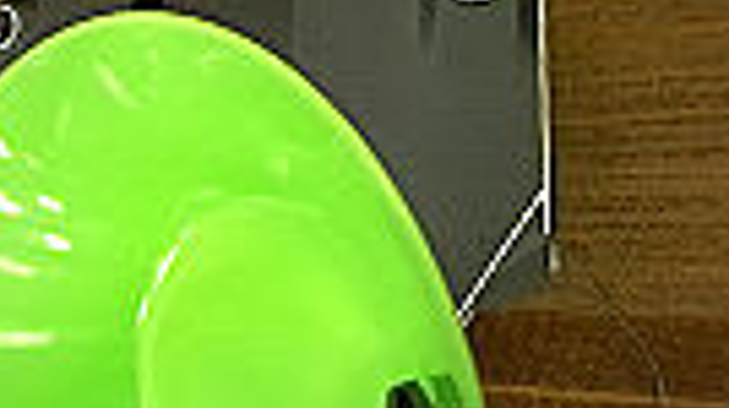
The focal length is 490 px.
Say how far the bright green bowl at x=171, y=247 is from point x=465, y=182. In metres, please. Number only.
0.271
Say how far point x=13, y=95 is from point x=524, y=231. In metres, please. Number only.
0.338
Say how far point x=699, y=138 is from point x=519, y=350. In metres, please. Number only.
0.342
Say how far point x=639, y=388 is from point x=699, y=144. In metres, please. Number only.
0.322
Estimate how far from the lens point x=524, y=231 is. In metres, please. Number only.
0.388
Please report the distance between the lens and the bright green bowl at x=171, y=247. In metres, please. Number only.
0.182
